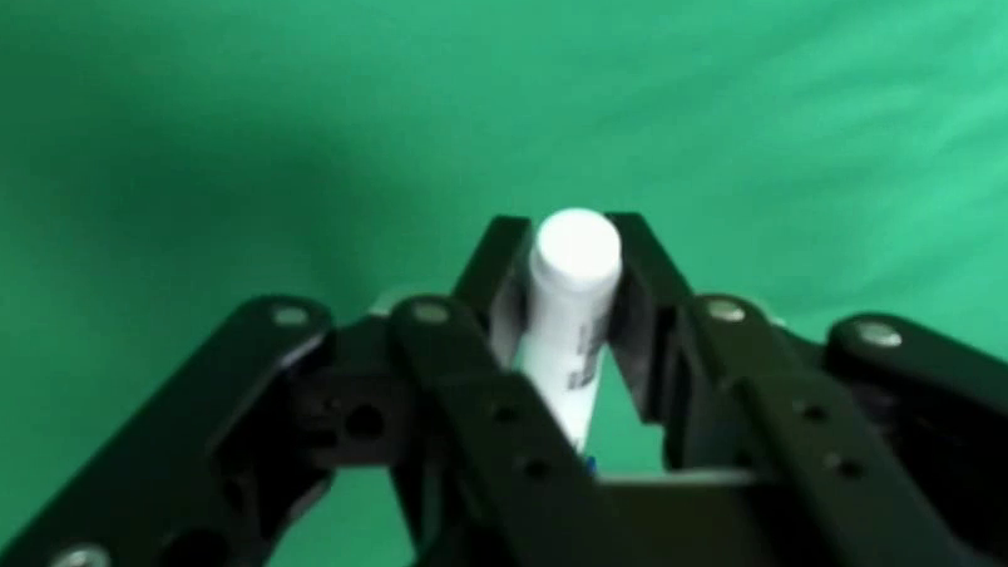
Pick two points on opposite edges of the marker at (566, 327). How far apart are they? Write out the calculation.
True size ~ 1.4 cm
Opposite edges: (526, 319), (606, 335)
Apparent size = sqrt((606 - 526)**2 + (335 - 319)**2) = 82 px
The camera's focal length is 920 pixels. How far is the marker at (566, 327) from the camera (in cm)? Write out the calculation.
Distance from the camera = focal length * true size / apparent size = 920 * 1.4 / 82 = 15.7 cm
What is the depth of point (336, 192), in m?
0.289
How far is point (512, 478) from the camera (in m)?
0.087
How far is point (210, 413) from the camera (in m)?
0.105
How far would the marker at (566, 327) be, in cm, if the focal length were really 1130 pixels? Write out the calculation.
Distance from the camera = focal length * true size / apparent size = 1130 * 1.4 / 82 = 19.3 cm
